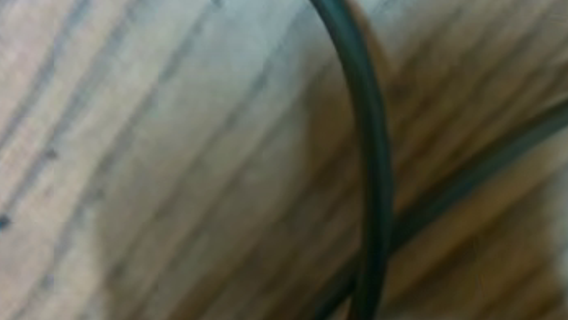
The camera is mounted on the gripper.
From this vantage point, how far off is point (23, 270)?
approx. 0.107m
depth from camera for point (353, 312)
approx. 0.093m
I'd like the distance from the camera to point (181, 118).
approx. 0.094m
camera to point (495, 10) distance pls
approx. 0.079m
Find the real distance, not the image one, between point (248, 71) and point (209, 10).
approx. 0.011m
